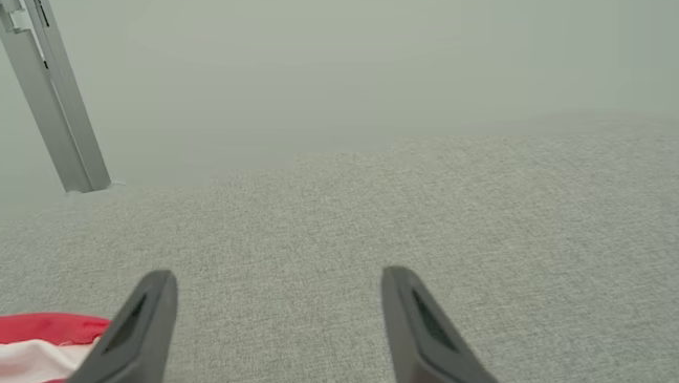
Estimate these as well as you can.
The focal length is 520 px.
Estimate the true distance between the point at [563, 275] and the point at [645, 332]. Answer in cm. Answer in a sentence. I get 4.7cm.
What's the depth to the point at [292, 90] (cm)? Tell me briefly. Roughly 72.9cm from the viewpoint.
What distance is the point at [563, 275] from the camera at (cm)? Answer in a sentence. Its depth is about 28.2cm.
